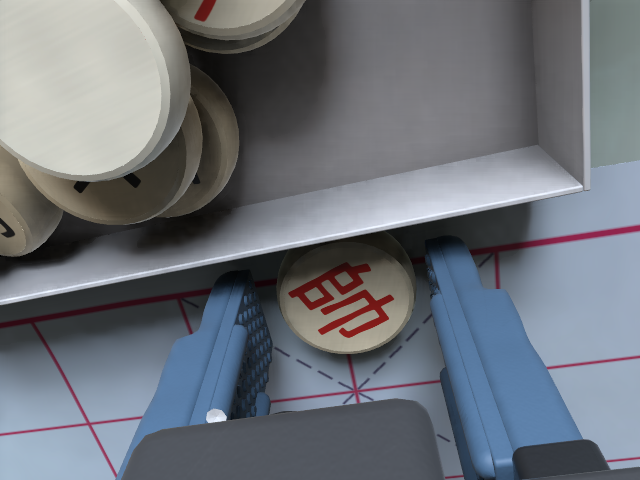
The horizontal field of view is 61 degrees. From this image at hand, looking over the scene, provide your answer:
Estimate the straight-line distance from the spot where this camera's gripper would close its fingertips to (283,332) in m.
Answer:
0.030

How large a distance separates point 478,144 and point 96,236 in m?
0.112

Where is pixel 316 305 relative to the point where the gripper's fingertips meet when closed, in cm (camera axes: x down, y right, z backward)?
(0.3, -0.8, 0.5)

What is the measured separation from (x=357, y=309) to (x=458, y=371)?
0.176 ft

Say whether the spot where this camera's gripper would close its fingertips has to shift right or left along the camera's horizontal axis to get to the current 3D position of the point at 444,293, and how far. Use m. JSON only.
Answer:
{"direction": "right", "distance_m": 0.021}

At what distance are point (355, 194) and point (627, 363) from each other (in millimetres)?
111

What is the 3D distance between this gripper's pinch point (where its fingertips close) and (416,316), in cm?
2.8

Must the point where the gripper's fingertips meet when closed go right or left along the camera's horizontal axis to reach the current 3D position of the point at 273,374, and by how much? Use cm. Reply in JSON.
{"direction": "left", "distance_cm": 2.3}

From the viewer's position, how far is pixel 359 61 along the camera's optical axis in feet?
0.439

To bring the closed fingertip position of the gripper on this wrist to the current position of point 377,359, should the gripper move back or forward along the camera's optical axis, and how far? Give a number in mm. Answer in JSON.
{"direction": "forward", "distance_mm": 22}

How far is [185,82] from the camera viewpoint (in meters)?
0.100

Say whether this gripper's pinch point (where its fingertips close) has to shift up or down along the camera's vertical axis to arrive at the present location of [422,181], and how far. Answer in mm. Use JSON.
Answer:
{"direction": "up", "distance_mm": 31}

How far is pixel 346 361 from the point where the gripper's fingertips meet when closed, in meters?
0.033

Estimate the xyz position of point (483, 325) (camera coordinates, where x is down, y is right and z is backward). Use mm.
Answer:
(17, 33, -109)

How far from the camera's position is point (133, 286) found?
168 mm

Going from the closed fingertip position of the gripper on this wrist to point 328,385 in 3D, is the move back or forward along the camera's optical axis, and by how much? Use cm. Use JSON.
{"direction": "forward", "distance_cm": 2.7}

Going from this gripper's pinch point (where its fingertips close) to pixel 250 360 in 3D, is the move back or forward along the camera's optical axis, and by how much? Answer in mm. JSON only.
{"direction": "back", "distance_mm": 21}

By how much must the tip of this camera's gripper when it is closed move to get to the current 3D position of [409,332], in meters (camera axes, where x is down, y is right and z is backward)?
(0.014, 0.022, -0.016)

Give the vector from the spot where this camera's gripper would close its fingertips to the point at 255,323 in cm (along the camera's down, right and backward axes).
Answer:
(0.7, -2.5, 1.0)

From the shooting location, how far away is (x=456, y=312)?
116 millimetres
